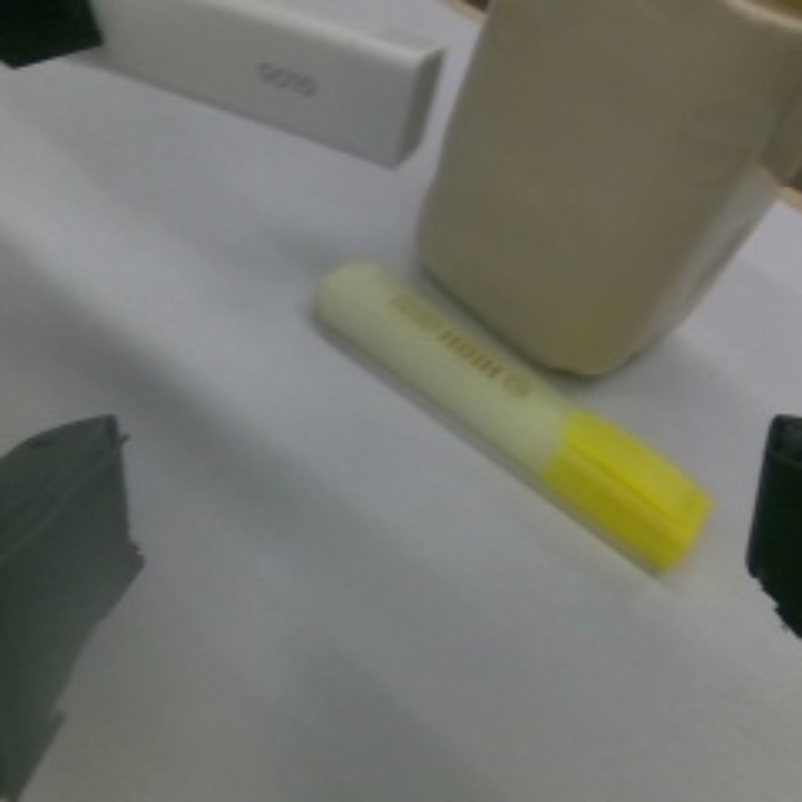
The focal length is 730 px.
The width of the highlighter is 0.025 m.
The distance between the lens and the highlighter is 0.190 m.
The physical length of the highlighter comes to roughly 0.119 m.
